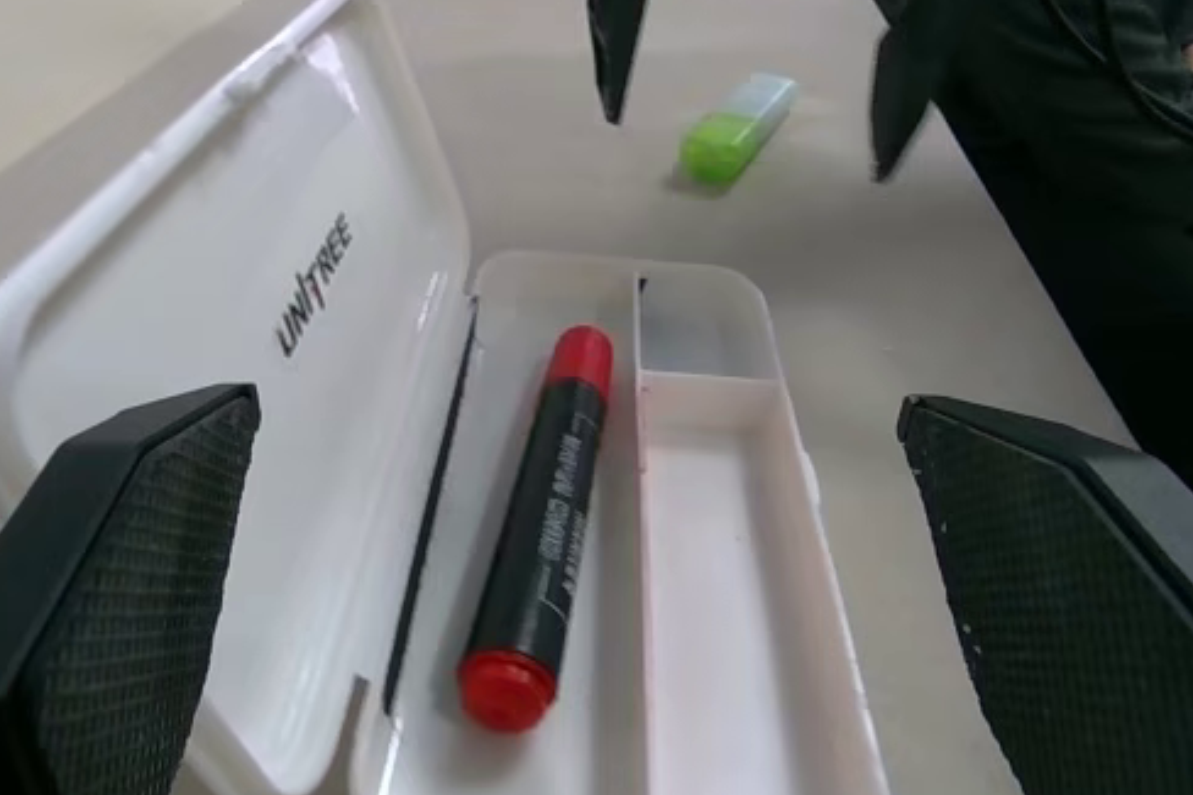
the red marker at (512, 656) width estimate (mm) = 17
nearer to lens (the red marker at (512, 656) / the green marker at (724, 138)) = red marker
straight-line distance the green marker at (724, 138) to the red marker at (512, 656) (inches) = 11.0
